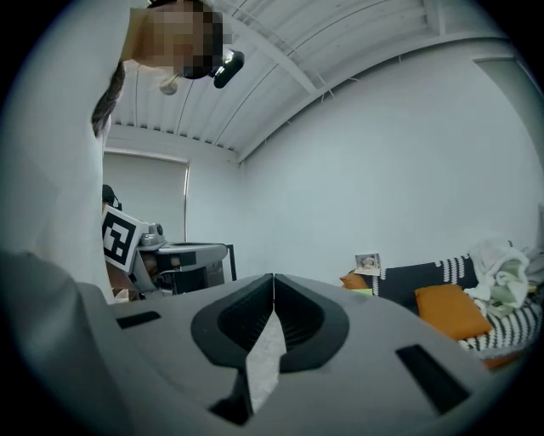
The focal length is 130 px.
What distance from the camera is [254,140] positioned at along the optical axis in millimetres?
2091

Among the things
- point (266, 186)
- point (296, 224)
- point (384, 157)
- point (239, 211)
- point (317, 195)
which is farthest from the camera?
point (239, 211)

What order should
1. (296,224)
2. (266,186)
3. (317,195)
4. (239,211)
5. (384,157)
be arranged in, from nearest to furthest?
(384,157) → (317,195) → (296,224) → (266,186) → (239,211)

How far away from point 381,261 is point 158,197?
2.911 metres

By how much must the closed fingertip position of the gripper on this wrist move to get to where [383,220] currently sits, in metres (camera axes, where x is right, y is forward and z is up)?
(0.977, 0.804, 0.004)

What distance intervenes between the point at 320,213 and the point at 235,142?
6.769 ft

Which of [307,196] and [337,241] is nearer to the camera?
[337,241]

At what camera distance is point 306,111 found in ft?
5.008

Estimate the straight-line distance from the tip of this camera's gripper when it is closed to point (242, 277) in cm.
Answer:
232.6

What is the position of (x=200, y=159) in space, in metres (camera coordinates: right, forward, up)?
(-1.297, 2.039, 1.003)

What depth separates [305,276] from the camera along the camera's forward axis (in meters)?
1.470

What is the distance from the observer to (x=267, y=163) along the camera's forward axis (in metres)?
2.089

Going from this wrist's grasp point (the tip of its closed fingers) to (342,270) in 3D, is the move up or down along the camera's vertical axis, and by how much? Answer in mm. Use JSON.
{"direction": "down", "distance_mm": 507}

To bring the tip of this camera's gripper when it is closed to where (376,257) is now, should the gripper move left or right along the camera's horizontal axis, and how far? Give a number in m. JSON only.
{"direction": "right", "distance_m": 0.927}

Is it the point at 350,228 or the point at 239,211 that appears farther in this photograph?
the point at 239,211

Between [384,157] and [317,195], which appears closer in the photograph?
[384,157]

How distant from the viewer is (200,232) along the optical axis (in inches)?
74.16

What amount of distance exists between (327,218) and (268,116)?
5.844 ft

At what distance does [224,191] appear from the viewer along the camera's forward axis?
2272 millimetres

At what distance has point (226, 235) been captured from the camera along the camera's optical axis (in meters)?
2.133

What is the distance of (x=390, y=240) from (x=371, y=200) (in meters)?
0.394

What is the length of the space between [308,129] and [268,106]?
0.708 m

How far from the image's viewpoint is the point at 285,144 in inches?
71.20

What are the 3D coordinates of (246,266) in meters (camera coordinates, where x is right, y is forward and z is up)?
(-0.458, 2.221, -0.922)

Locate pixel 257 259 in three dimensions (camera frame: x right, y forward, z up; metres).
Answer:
(-0.243, 2.136, -0.756)

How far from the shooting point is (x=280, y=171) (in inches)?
73.44

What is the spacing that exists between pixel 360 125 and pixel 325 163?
1.860ft
